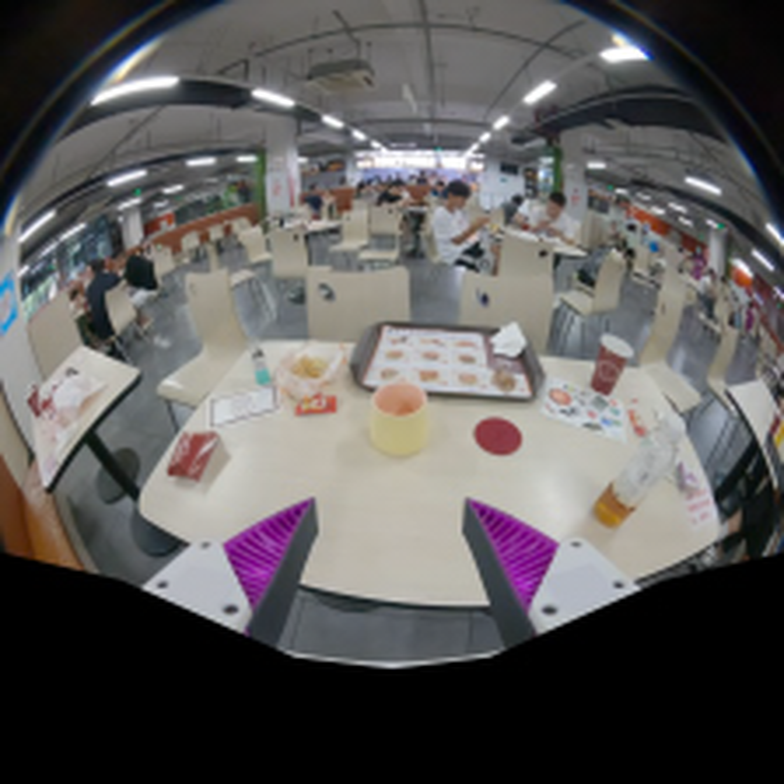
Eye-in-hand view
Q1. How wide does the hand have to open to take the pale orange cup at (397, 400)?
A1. 8.5 cm

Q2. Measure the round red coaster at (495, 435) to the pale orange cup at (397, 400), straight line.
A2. 18.7 cm

